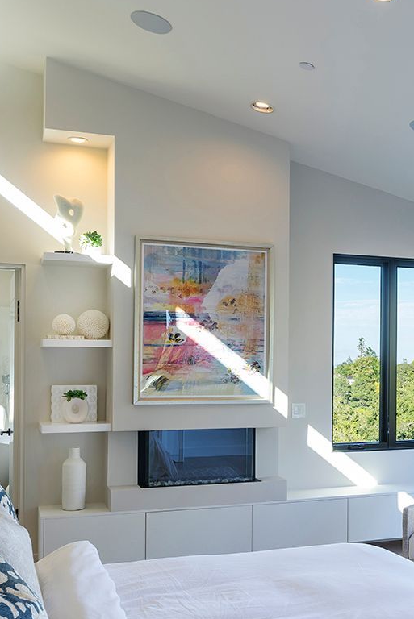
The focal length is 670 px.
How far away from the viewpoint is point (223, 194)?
14.7 feet

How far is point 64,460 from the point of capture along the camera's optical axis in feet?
14.5

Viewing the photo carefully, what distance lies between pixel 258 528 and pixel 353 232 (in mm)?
2338

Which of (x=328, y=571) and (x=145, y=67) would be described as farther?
(x=145, y=67)

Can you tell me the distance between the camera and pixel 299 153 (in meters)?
4.83

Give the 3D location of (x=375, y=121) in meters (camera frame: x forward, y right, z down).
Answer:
(3.98, 1.00, -1.12)

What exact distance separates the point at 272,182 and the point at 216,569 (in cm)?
279

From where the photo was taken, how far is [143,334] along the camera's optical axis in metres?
4.25

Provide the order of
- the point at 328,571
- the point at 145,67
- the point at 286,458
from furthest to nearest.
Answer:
the point at 286,458 → the point at 145,67 → the point at 328,571

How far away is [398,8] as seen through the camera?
2.75 metres

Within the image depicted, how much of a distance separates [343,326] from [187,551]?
6.89 feet

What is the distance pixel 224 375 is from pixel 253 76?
1870 millimetres

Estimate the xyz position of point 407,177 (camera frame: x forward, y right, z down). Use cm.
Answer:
(489, 147, -96)

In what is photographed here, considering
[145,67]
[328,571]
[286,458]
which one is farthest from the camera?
[286,458]

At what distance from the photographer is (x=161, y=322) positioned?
428 cm

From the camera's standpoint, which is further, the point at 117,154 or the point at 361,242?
the point at 361,242

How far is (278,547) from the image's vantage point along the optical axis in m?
4.39

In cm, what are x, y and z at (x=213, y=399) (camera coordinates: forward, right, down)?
(436, 4, 59)

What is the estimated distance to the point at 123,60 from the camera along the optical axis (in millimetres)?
3919

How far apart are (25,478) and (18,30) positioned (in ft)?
9.00

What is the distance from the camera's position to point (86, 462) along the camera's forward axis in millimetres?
4438

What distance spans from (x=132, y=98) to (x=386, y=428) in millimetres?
3147

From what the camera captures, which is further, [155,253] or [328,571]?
[155,253]
